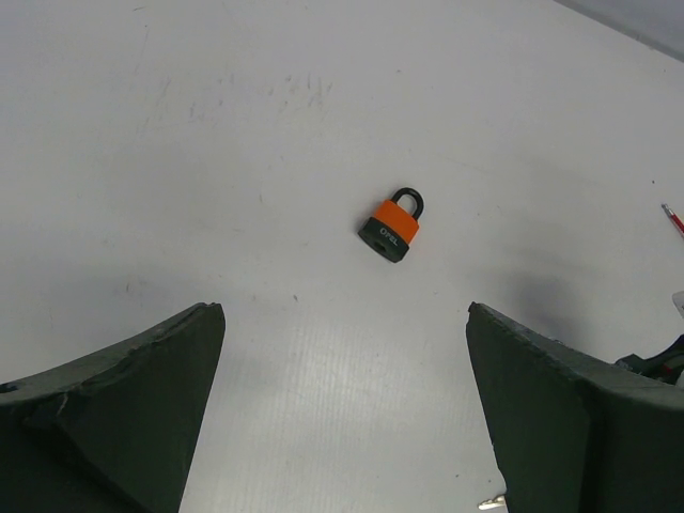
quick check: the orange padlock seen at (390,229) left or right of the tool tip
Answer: Easy: right.
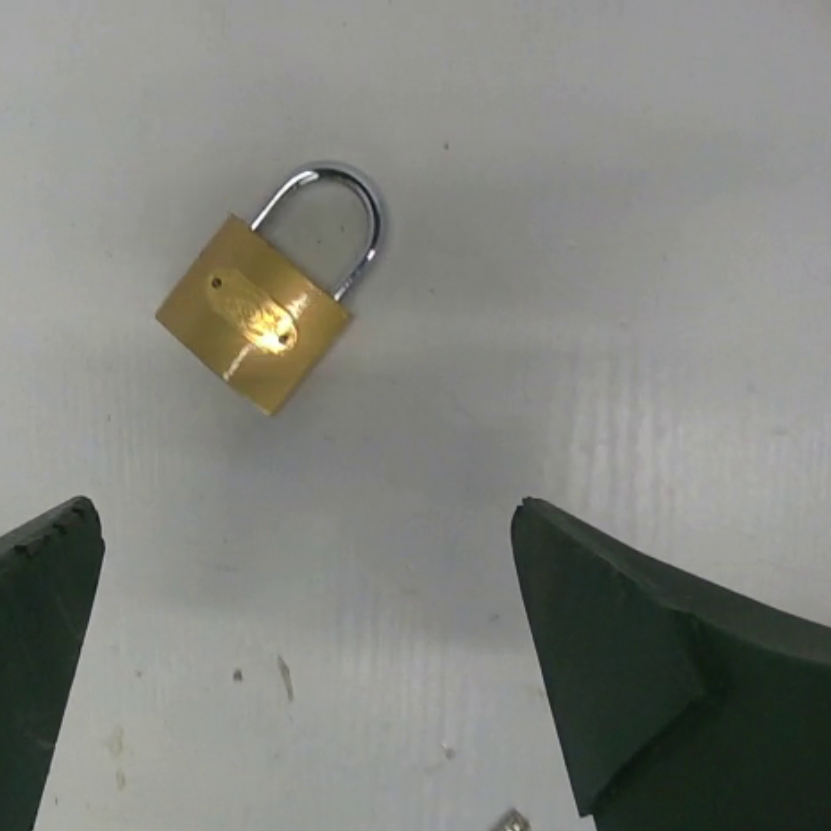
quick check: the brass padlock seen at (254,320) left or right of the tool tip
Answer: Easy: left.
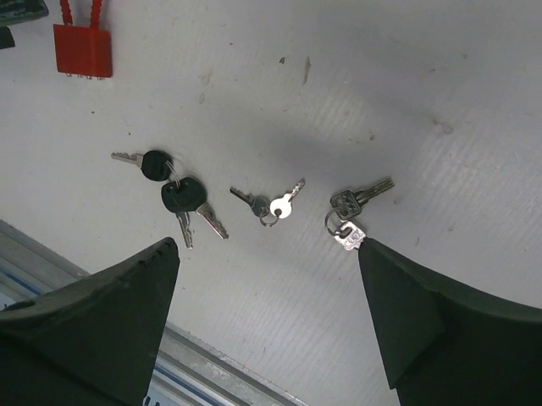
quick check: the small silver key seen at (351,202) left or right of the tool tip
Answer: Easy: right.
